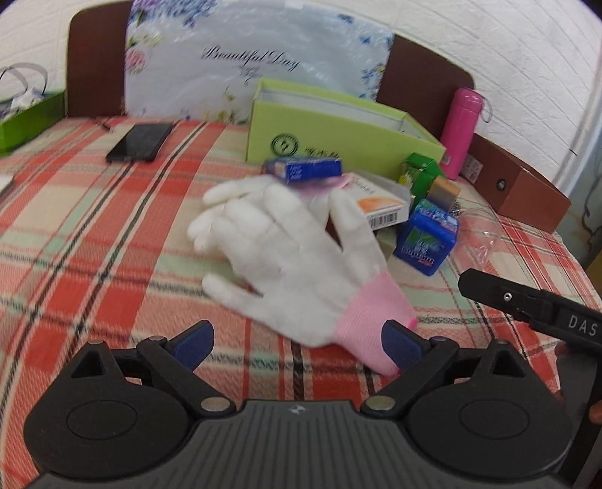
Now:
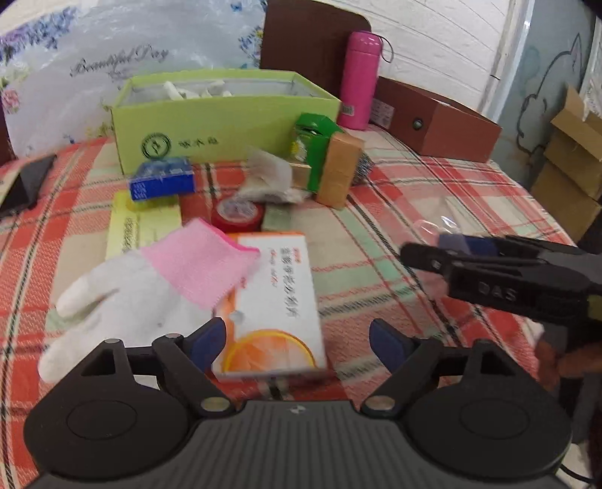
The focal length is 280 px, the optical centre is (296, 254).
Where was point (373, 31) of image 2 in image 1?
[476, 90]
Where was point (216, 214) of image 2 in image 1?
hidden
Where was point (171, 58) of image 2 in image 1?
[300, 70]
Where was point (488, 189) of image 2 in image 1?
[549, 257]
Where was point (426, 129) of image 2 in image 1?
[508, 192]
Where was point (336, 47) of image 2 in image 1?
[443, 98]
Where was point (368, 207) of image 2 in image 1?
hidden
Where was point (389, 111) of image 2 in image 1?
[478, 168]
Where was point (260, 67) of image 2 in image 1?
[376, 100]
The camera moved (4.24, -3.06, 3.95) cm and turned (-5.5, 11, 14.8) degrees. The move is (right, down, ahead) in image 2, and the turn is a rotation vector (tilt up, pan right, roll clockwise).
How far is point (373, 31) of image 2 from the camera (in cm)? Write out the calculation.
Same point in image 1: (476, 90)
Lens distortion: too large to triangulate
Depth ≈ 41.7 cm
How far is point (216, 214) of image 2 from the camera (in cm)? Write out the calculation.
Same point in image 1: hidden, so can't triangulate
Depth ≈ 23.1 cm
